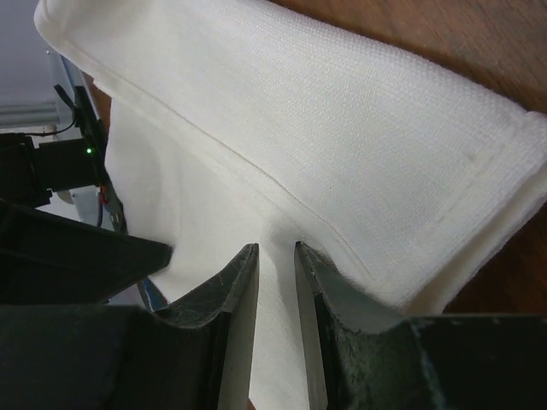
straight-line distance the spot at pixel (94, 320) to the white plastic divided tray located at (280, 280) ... Not found.
